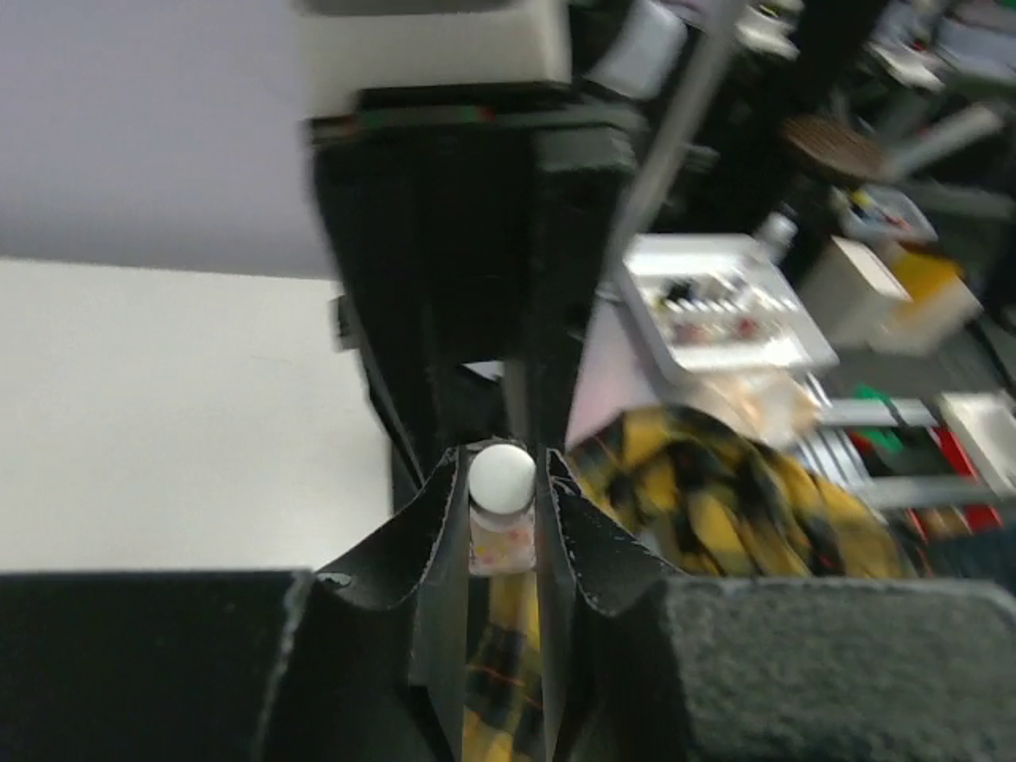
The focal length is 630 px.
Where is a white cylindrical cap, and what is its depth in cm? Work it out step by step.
Pixel: (502, 472)
Opposite edges: (501, 443), (501, 515)
Size in the image = 515 − 443 = 72 px
True size ≈ 1.6 cm
Distance = focal length × true size ÷ size in the image = 630 × 1.6 ÷ 72 = 14.0 cm
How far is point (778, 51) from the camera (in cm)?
159.8
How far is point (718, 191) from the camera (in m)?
1.976
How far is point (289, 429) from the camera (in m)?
0.656
